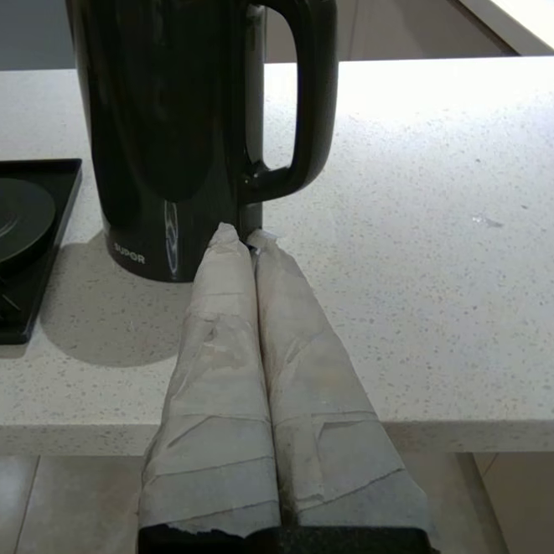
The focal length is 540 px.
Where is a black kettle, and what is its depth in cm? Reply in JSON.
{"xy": [168, 49], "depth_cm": 30.7}
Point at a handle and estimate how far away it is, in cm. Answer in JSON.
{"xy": [272, 186], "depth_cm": 37.3}
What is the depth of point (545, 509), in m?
0.94
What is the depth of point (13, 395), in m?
0.36
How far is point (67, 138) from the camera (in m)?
0.60
